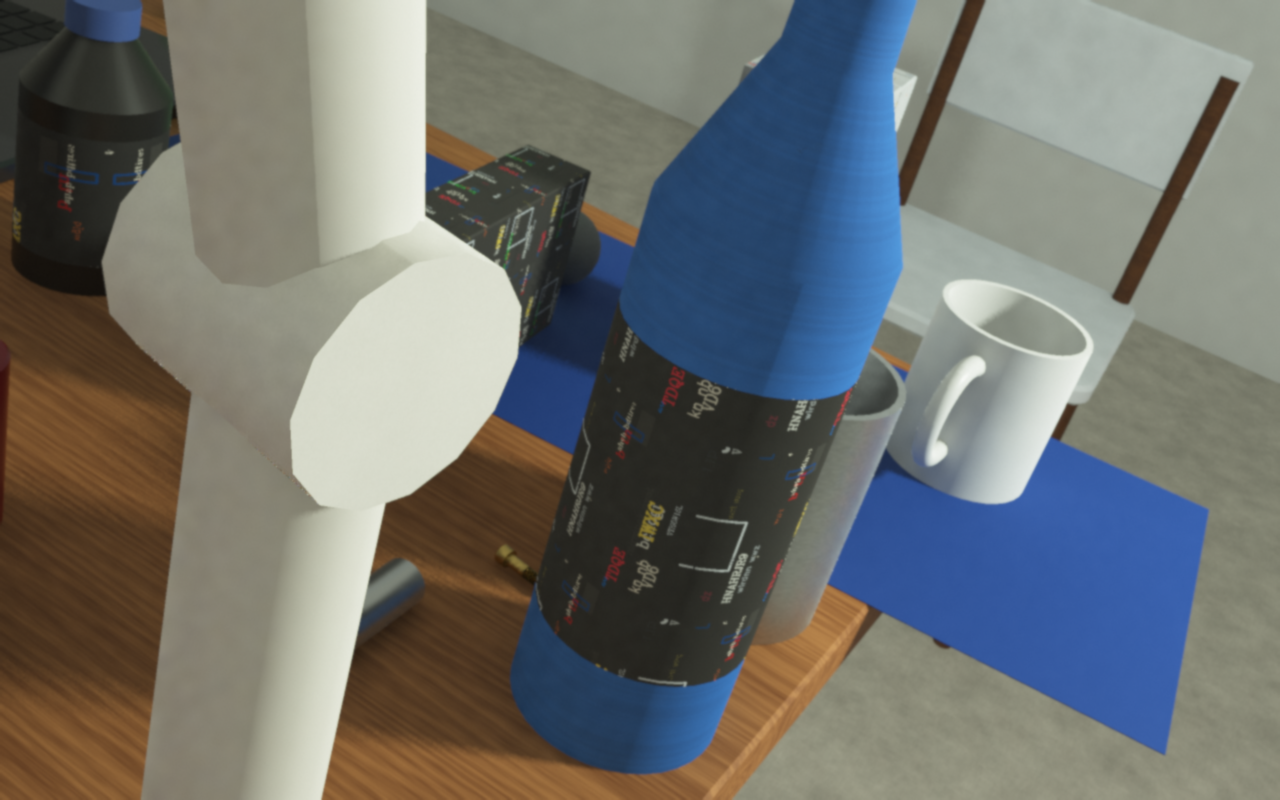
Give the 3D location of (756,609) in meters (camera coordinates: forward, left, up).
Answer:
(0.439, -0.037, -0.067)

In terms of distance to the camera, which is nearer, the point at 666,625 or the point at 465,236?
the point at 666,625

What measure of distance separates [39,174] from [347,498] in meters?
0.413

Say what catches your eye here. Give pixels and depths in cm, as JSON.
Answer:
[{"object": "bottle", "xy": [83, 143], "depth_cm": 57.9}, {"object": "mug", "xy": [987, 389], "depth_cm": 64.5}]

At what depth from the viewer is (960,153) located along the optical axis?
3.461 metres

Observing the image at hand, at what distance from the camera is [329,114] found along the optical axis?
211 mm

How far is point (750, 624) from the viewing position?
1.451 ft

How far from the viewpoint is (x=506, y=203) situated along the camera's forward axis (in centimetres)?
60.7

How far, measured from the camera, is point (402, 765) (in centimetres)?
43.3

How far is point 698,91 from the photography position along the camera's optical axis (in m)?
3.732

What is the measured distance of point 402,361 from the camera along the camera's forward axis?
23.9 cm

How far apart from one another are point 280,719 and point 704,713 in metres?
0.197

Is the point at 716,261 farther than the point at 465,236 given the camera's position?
No

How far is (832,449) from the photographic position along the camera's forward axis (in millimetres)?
487

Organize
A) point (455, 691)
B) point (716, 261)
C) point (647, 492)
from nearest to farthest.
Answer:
point (716, 261), point (647, 492), point (455, 691)

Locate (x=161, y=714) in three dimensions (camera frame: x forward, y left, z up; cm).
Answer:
(29.4, 10.2, -6.7)

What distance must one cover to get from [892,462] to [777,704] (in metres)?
0.210

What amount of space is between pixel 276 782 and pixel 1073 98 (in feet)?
6.454
